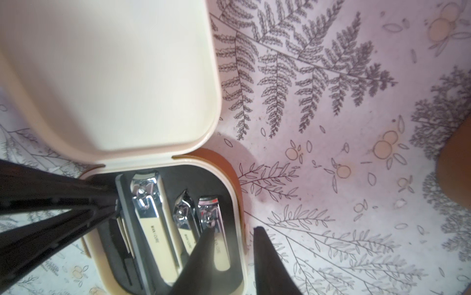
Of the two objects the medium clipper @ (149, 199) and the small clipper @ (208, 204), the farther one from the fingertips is the medium clipper.
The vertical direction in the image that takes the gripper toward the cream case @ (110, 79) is up.
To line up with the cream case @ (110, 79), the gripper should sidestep left.
